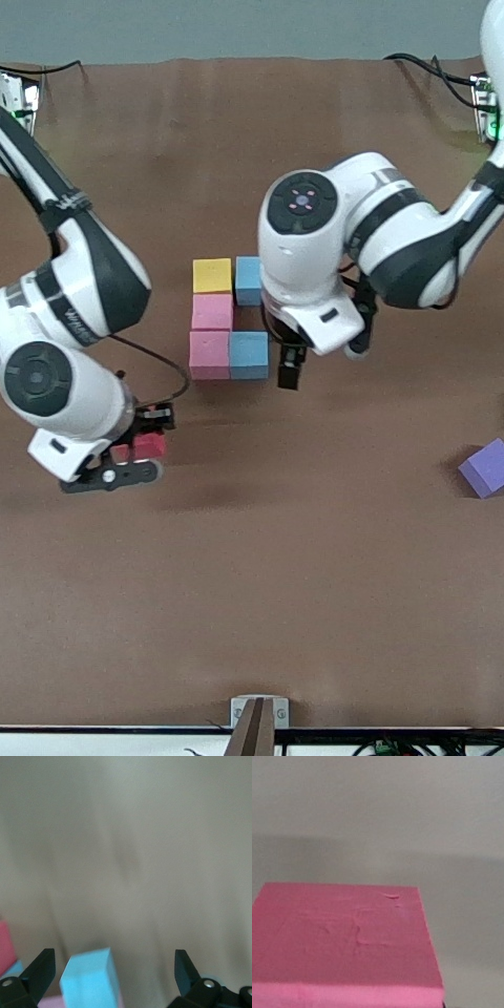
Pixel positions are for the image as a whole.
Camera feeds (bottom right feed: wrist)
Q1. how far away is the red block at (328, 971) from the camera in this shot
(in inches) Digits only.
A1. 4.4

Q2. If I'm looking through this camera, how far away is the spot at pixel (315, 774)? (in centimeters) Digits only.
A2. 22.8

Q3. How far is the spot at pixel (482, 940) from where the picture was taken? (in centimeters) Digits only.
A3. 26.0

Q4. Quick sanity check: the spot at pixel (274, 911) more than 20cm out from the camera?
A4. No.

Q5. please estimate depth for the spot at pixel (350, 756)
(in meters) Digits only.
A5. 0.224

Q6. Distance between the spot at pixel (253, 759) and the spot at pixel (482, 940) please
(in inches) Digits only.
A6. 6.8

